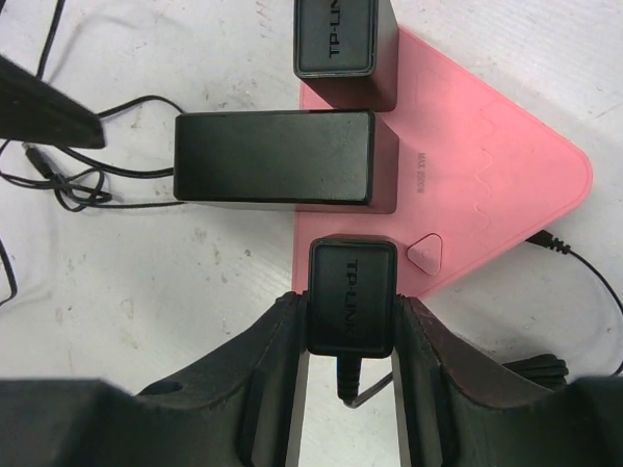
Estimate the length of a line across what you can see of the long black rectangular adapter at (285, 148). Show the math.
Physical size ≈ 3.0 cm
Edge pixels: (284, 208), (287, 112)
Apparent size = √((287 − 284)² + (208 − 112)²) = 96 px
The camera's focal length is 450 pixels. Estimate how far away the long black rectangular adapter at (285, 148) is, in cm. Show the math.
Distance from the camera = focal length × physical size / apparent size = 450 × 3.0 / 96 = 14.1 cm
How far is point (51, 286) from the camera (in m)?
0.31
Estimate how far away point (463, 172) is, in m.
0.17
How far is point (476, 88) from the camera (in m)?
0.17
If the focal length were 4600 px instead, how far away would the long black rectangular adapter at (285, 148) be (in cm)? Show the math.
Distance from the camera = focal length × physical size / apparent size = 4600 × 3.0 / 96 = 143.8 cm
